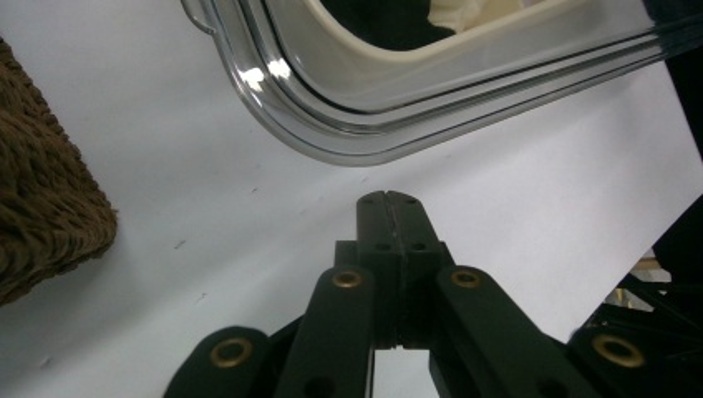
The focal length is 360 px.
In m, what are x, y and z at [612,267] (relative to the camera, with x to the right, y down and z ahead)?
(0.189, 0.050, 0.259)

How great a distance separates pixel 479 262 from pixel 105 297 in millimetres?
178

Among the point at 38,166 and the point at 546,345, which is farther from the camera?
the point at 38,166

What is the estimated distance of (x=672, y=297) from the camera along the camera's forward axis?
3.790ft

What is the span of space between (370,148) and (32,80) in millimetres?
131

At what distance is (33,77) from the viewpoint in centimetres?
12.2

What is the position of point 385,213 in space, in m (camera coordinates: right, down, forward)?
(0.009, 0.004, 0.103)

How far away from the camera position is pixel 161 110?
0.138m

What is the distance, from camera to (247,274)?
14.9cm

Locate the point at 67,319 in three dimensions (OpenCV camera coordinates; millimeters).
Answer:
(-98, 41, 122)

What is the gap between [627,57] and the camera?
280 millimetres

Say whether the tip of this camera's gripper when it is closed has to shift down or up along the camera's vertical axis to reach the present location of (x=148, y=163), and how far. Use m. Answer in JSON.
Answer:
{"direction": "up", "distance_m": 0.021}

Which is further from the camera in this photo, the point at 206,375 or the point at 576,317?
the point at 576,317

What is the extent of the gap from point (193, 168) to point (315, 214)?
55 millimetres

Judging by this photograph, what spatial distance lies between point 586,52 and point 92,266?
0.320 metres

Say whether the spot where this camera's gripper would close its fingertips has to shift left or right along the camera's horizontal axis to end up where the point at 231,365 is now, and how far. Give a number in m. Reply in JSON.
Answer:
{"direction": "left", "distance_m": 0.028}

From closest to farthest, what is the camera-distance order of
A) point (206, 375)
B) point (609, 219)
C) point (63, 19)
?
point (206, 375) → point (63, 19) → point (609, 219)

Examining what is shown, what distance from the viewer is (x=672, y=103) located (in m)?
0.312

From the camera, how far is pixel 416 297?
0.082 m

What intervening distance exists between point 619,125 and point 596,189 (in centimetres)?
6.2

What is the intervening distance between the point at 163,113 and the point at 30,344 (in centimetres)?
9.0

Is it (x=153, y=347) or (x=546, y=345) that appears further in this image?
(x=153, y=347)

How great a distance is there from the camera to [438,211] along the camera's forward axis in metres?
0.194

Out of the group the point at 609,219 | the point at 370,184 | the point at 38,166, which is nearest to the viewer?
the point at 38,166

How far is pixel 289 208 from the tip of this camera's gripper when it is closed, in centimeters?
5.8

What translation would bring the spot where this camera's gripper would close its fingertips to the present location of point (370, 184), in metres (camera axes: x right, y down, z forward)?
(-0.001, -0.014, 0.063)

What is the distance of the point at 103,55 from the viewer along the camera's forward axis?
131mm
